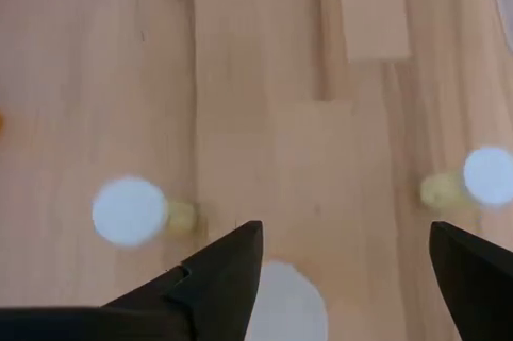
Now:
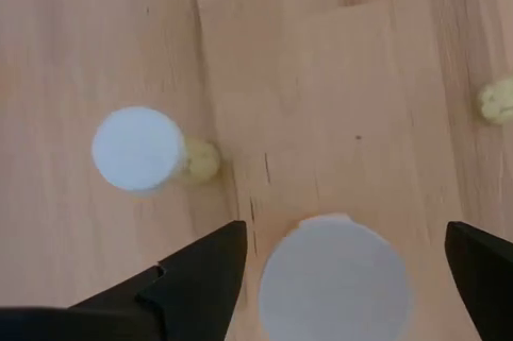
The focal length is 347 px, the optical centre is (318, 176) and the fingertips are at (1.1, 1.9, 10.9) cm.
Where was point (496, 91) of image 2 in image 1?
[433, 183]
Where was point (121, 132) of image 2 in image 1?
[119, 197]
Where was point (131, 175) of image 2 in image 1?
[120, 232]
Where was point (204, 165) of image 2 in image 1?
[182, 221]
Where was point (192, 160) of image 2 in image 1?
[171, 216]
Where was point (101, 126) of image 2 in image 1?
[102, 191]
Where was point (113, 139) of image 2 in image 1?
[111, 202]
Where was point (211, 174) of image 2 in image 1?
[187, 229]
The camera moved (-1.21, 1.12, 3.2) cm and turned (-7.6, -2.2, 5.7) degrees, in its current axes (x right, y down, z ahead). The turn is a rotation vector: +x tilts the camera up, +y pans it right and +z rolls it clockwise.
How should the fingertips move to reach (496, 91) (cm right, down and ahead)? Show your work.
Match in image 1: (433, 183)
Lens distortion: small
Without the rotation = (433, 183) rotated by (7.6, 2.2, -5.7) degrees = (447, 124)
Disparity in x = 447 - 496 = -49 px
Pixels from centre = 447 - 318 = 129 px
Depth = (focal length * move right - pixels from centre * move ahead) / disparity = (347 * (-1.21) - 129 * 3.2) / (-49) = (-419.87 - 412.8) / (-49) = -832.67 / (-49) = 17.0 cm
Right of the camera = (x - centre x) * depth / focal length = (496 - 318) * 17.0 / 347 = 8.7 cm
Down from the camera = (y - centre y) * depth / focal length = (91 - 176) * 17.0 / 347 = -4.2 cm
From the fingertips = (right, down, depth) - fingertips = (8.7, -4.2, 17.0) - (1.1, 1.9, 10.9) = (7.6, -6.1, 6.1) cm
Between the fingers? no
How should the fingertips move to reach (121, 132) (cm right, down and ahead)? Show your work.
Match in image 1: (119, 197)
Lens distortion: small
Without the rotation = (119, 197) rotated by (7.6, 2.2, -5.7) degrees = (138, 170)
Disparity in y = 170 - 132 = 38 px
Pixels from centre = 170 - 176 = -6 px
Depth = (focal length * move down - pixels from centre * move ahead) / disparity = (347 * 1.12 - (-6) * 3.2) / 38 = (388.64 - (-19.2)) / 38 = 407.84 / 38 = 10.7 cm
Right of the camera = (x - centre x) * depth / focal length = (121 - 318) * 10.7 / 347 = -6.1 cm
Down from the camera = (y - centre y) * depth / focal length = (132 - 176) * 10.7 / 347 = -1.4 cm
From the fingertips = (right, down, depth) - fingertips = (-6.1, -1.4, 10.7) - (1.1, 1.9, 10.9) = (-7.2, -3.3, -0.2) cm
Between the fingers? no
